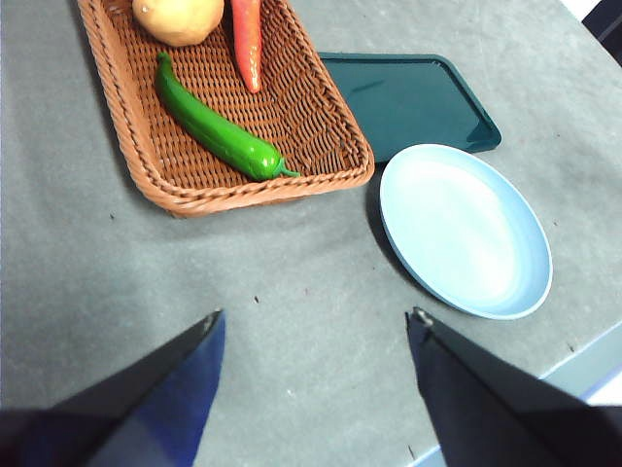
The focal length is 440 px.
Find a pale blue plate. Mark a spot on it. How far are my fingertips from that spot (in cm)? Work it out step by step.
Where the fingertips would meet: at (318, 323), depth ≈ 13.3 cm
Pale blue plate: at (467, 235), depth ≈ 46.6 cm
Forward = object depth - fingertip depth = 46.6 - 13.3 = 33.3 cm
Right of the fingertips ≈ 15.8 cm
Down from the fingertips ≈ -2.5 cm
Straight-line distance = √(forward² + right² + down²) = √(33.3² + 15.8² + (-2.5)²) = 36.9 cm
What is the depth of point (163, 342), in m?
0.298
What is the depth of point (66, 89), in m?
0.371
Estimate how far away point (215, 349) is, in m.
0.118
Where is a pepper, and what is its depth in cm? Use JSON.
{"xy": [245, 151], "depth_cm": 35.7}
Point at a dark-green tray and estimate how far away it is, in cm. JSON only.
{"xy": [406, 101], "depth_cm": 54.7}
